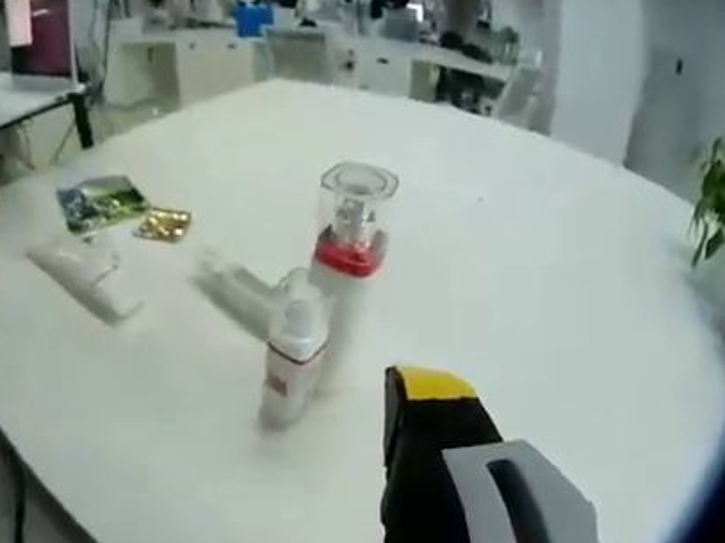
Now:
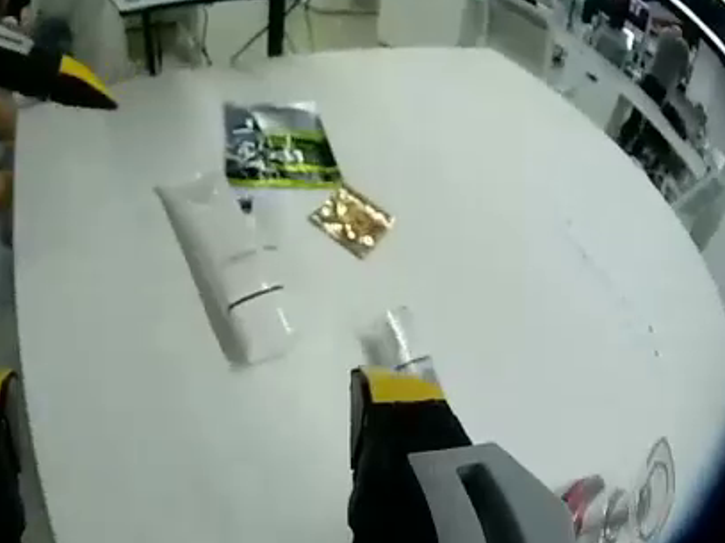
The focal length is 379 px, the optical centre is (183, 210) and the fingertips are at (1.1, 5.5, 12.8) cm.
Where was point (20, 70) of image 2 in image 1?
out of view
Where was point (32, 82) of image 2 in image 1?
out of view
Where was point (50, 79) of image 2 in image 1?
out of view
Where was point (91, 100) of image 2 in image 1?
out of view
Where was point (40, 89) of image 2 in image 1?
out of view
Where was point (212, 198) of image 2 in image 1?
[64, 244]
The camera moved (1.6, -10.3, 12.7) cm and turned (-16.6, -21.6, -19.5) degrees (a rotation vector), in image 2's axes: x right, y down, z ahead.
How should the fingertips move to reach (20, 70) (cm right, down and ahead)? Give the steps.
Same point in image 1: out of view, so can't triangulate
Depth ≈ 21.1 cm
Right of the camera ≈ -10.3 cm
Down from the camera ≈ -8.8 cm
Offset = (right, down, depth) − fingertips = (-10.3, -8.8, 21.1) − (1.1, 5.5, 12.8) = (-11.4, -14.3, 8.3) cm
Between the fingers? no
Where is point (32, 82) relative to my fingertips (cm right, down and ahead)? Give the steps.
Same point in image 1: out of view, so can't triangulate
Depth ≈ 21.7 cm
Right of the camera ≈ -9.6 cm
Down from the camera ≈ -8.1 cm
Offset = (right, down, depth) − fingertips = (-9.6, -8.1, 21.7) − (1.1, 5.5, 12.8) = (-10.7, -13.6, 8.9) cm
Between the fingers? no
